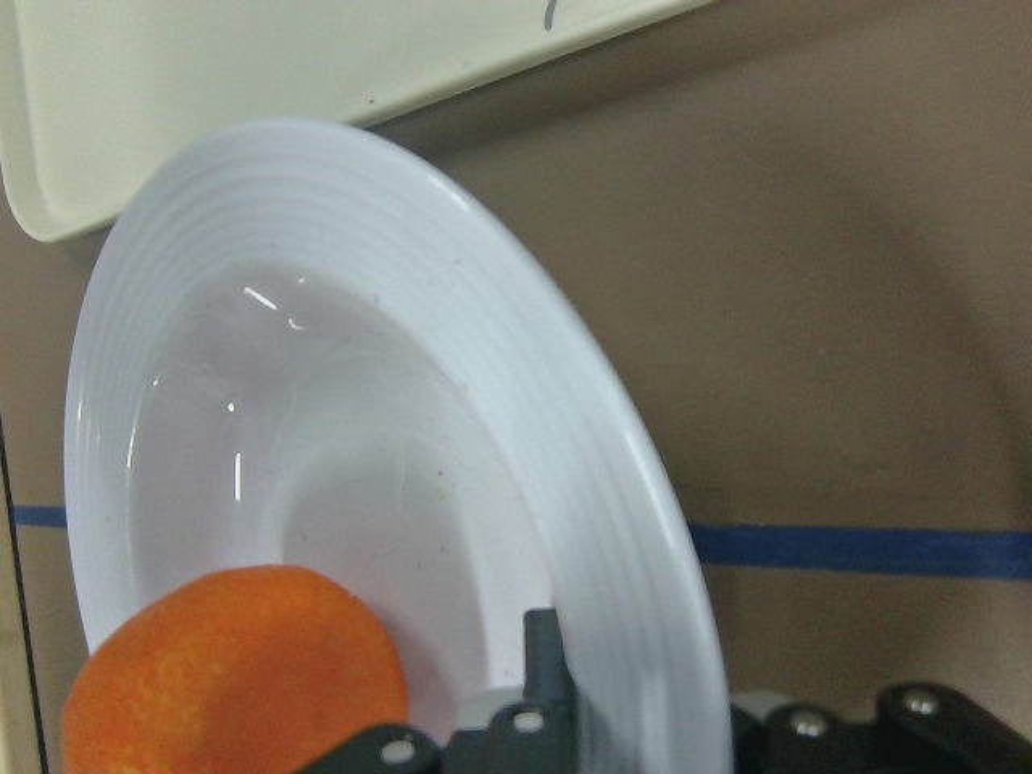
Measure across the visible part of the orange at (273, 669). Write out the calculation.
Physical size: about 6.9 cm
Edge pixels: (83, 669), (400, 669)
Size in the image = 400 - 83 = 317 px
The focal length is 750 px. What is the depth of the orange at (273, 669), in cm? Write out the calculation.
Distance from the camera = focal length * physical size / size in the image = 750 * 6.9 / 317 = 16.3 cm
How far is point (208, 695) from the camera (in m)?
0.151
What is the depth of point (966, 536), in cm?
15.3
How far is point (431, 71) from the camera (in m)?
0.211
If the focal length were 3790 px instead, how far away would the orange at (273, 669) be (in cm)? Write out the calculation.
Distance from the camera = focal length * physical size / size in the image = 3790 * 6.9 / 317 = 82.5 cm
